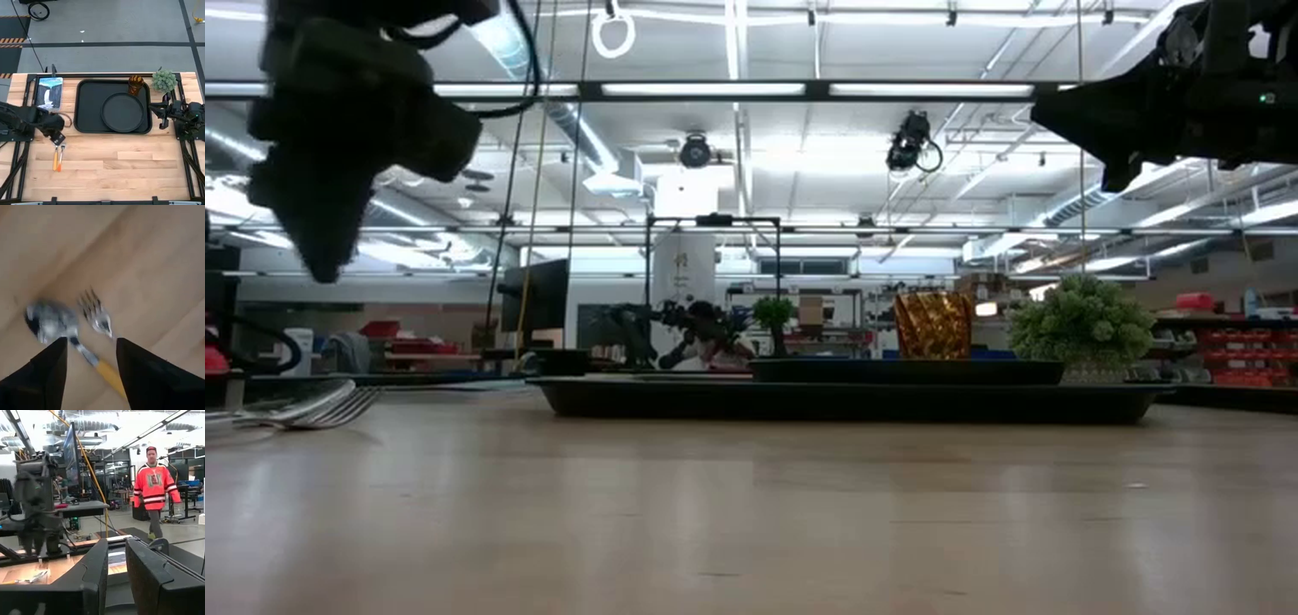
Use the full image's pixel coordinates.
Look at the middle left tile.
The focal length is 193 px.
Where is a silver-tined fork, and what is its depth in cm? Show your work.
Position in the image: (97, 313)
Edges: (87, 321), (105, 310)
Span in pixels = sqrt((105 - 87)^2 + (321 - 310)^2) = 21 px
Physical span: about 2.1 cm
Distance from the camera = focal length * physical span / span in pixels = 193 * 2.1 / 21 = 19.3 cm
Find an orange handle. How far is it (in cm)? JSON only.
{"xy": [110, 375], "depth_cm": 22.4}
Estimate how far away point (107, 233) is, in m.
0.17
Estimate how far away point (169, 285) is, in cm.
20.8
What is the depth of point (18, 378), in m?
0.06
